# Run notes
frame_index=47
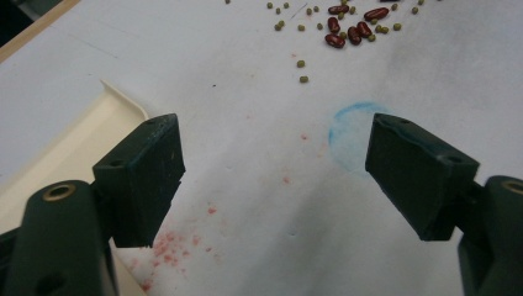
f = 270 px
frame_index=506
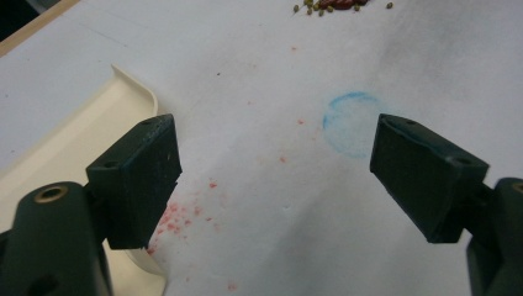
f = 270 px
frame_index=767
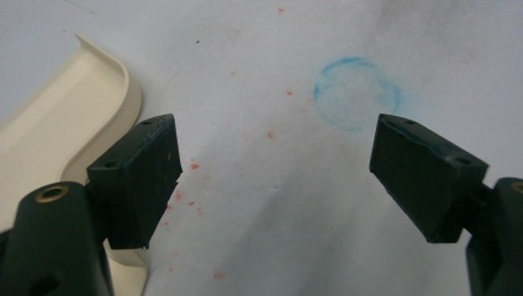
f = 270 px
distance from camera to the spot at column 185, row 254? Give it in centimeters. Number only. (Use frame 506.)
14.9
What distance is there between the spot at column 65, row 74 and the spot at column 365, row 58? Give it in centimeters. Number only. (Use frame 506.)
28.2
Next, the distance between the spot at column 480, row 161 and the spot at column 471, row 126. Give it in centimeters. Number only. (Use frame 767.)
7.8
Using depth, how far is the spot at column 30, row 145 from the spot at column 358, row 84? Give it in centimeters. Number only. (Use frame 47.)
26.2
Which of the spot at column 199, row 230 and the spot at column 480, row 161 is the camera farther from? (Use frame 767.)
spot at column 199, row 230
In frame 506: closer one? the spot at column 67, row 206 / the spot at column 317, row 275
spot at column 67, row 206
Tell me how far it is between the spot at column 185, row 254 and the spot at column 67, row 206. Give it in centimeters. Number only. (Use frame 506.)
9.3
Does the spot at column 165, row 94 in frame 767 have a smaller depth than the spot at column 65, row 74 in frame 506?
yes
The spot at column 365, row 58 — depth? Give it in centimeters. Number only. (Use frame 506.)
19.2
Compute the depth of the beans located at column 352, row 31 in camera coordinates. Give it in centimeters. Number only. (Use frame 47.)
19.2
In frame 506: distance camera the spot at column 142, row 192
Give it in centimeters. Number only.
8.0
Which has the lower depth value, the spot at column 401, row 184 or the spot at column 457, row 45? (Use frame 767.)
spot at column 401, row 184
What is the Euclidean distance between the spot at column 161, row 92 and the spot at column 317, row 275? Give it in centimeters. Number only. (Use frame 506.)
18.0
